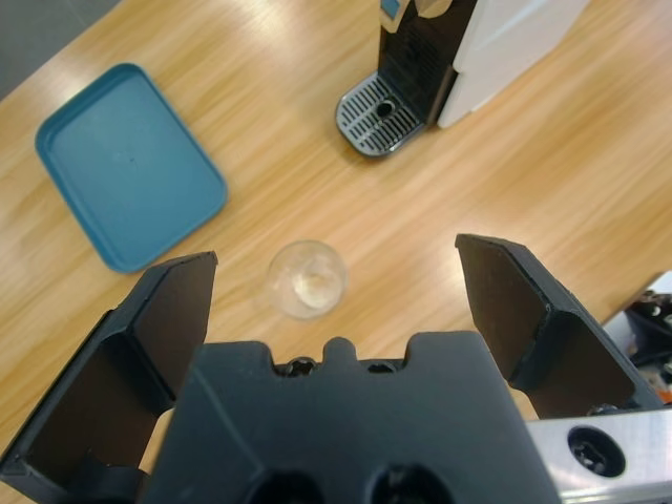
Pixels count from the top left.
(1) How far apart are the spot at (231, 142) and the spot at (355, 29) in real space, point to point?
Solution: 0.204 m
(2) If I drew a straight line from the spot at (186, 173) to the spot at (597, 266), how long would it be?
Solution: 0.478 m
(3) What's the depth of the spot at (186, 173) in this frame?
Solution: 0.372 m
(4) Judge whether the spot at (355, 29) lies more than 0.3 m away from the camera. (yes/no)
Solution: yes
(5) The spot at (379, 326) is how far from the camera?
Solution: 0.345 m
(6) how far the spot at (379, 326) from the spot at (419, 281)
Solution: 0.066 m
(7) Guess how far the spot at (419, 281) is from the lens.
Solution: 0.347 m
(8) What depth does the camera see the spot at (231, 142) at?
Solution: 0.375 m
